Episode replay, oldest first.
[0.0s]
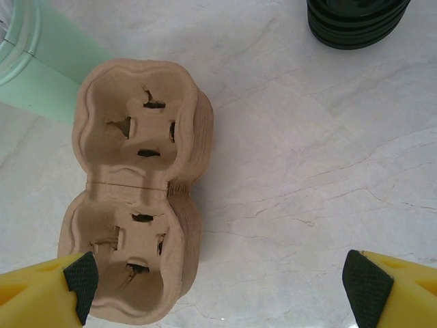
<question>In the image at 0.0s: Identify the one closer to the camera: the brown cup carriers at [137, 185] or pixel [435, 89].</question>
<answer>brown cup carriers at [137, 185]</answer>
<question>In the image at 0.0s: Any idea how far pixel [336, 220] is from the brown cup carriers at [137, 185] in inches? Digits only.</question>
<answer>7.6</answer>
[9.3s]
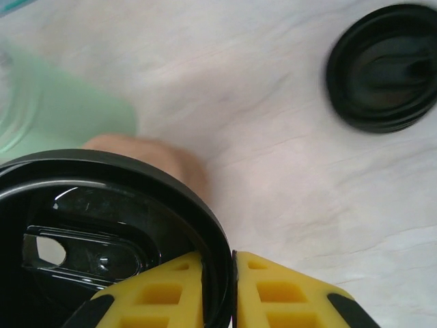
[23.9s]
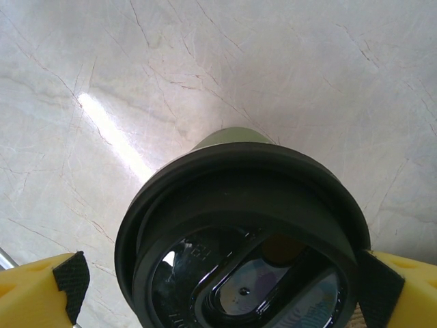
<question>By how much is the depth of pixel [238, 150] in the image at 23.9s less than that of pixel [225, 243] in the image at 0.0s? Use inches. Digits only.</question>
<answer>7.9</answer>
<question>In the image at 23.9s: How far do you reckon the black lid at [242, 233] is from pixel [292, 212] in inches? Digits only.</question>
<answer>0.7</answer>
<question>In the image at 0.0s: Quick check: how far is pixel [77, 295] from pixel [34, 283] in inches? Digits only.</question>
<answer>0.7</answer>
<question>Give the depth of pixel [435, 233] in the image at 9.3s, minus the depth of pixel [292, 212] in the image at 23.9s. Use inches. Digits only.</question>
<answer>5.7</answer>
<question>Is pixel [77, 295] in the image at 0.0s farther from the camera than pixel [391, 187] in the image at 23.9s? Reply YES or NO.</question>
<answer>NO.</answer>
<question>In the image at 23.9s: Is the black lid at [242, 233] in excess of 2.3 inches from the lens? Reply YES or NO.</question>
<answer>YES.</answer>
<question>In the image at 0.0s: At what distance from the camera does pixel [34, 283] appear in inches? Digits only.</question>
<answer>2.7</answer>
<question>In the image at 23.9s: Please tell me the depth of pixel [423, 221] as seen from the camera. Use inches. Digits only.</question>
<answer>8.1</answer>
